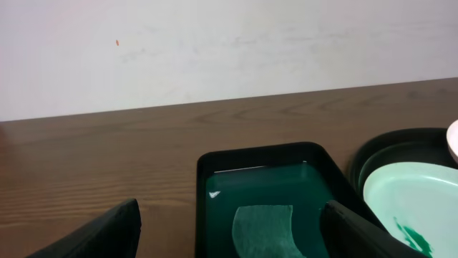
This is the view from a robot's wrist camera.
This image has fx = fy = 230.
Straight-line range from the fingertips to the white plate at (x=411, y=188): 12.8 inches.
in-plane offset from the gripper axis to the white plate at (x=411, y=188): 9.5 inches to the right; 5.3 inches down.
